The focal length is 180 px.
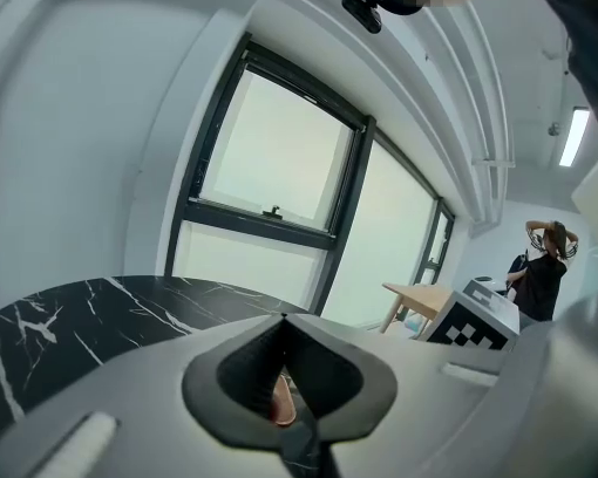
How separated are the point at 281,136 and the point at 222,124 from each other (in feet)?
1.03

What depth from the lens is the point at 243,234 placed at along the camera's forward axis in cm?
86.5

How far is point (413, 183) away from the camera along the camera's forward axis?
5.270ft

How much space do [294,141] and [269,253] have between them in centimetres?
64.3

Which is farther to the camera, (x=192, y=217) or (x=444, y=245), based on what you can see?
(x=444, y=245)

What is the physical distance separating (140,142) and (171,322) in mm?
453

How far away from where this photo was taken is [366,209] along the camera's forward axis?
1.29 m

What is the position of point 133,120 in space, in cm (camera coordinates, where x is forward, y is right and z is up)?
(28.5, -42.8, 30.9)

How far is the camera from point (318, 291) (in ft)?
3.77

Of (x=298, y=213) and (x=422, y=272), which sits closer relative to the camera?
(x=298, y=213)

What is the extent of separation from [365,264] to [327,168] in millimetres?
852

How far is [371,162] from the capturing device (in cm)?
121.1

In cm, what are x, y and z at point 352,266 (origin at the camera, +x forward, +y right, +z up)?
(136.7, 41.9, -21.8)

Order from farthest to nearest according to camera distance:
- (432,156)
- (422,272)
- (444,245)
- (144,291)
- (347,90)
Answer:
(444,245), (422,272), (432,156), (347,90), (144,291)

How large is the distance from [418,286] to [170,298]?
5.297 feet

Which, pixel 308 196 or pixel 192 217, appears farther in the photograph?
pixel 308 196

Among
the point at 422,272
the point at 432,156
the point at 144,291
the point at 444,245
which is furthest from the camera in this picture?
the point at 444,245

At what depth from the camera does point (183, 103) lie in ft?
1.09

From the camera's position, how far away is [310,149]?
0.95 meters

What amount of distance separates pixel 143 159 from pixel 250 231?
0.56m

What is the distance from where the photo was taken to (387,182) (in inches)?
53.67

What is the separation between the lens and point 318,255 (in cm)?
115.6

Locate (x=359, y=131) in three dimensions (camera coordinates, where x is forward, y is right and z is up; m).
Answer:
(1.020, 0.407, 0.694)
